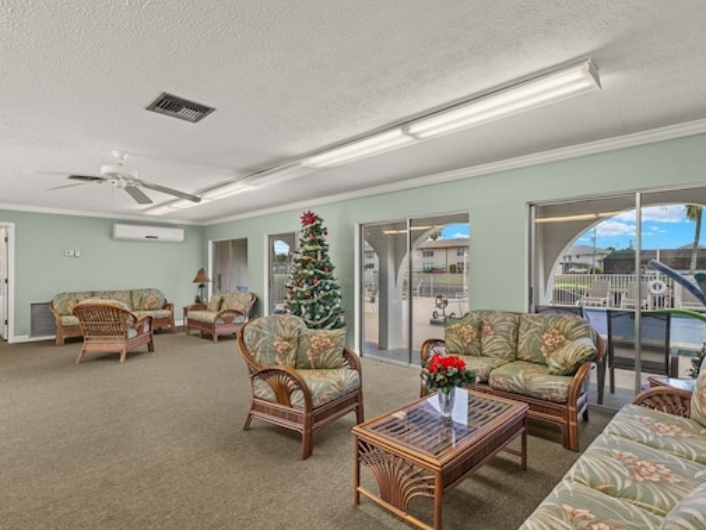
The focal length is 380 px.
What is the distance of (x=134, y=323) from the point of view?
5.95 metres

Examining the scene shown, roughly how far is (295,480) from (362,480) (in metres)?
0.43

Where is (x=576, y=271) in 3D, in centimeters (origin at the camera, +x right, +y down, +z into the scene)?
(235, 8, 407)

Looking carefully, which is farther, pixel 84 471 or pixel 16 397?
pixel 16 397

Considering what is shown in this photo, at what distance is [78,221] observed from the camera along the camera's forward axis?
7.85 m

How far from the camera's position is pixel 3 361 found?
558 centimetres

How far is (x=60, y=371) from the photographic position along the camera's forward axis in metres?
5.07

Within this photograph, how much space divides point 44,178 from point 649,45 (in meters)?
6.41

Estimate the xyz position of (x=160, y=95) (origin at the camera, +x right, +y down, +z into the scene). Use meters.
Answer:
(-1.34, -1.17, 2.68)

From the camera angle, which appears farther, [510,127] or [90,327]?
[90,327]

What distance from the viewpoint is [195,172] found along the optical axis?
4814 millimetres

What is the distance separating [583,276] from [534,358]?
45.1 inches

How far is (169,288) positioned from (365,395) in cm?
681

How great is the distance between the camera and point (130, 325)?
19.2ft

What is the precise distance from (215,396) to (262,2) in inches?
144

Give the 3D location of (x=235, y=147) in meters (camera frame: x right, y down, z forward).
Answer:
(-1.18, -1.17, 3.85)

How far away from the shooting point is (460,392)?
254cm

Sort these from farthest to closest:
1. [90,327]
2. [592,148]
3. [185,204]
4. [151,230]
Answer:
[151,230]
[185,204]
[90,327]
[592,148]

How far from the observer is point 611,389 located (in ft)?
12.8

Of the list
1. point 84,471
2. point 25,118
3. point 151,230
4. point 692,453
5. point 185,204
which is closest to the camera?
point 692,453

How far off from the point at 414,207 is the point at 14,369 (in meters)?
5.84

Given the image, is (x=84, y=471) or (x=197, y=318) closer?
(x=84, y=471)

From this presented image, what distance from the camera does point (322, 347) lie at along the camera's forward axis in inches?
135
